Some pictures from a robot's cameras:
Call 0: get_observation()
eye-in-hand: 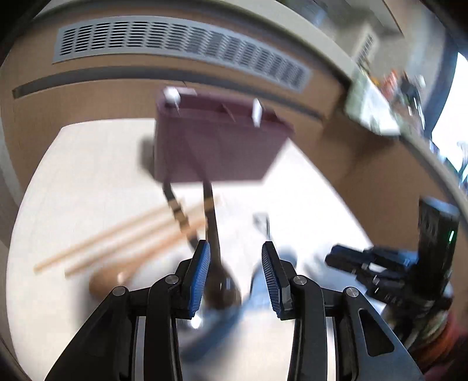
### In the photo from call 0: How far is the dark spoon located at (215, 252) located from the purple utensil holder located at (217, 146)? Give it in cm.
11.7 cm

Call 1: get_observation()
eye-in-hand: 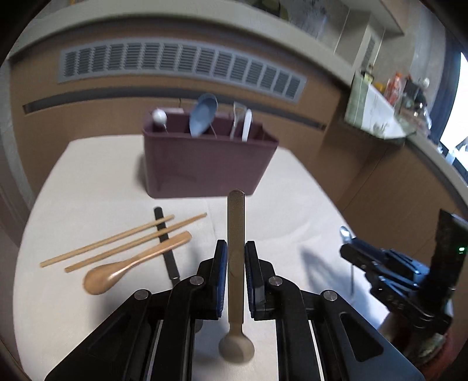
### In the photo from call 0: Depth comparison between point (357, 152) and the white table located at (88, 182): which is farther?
point (357, 152)

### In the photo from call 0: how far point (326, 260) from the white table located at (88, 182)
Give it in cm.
31.0 cm

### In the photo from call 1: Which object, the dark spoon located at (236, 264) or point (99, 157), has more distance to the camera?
point (99, 157)

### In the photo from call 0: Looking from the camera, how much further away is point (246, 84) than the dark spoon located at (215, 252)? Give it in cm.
16.0 cm

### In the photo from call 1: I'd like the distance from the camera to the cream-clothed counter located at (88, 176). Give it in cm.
22.7 cm

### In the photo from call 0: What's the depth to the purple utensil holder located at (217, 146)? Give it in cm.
20.1 cm

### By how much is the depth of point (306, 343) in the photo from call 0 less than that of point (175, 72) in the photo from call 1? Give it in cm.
23.9 cm

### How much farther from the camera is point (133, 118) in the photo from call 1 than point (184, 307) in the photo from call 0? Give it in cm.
25.5 cm

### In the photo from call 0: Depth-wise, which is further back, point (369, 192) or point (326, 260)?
point (369, 192)

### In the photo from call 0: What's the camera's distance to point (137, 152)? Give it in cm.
24.3 cm

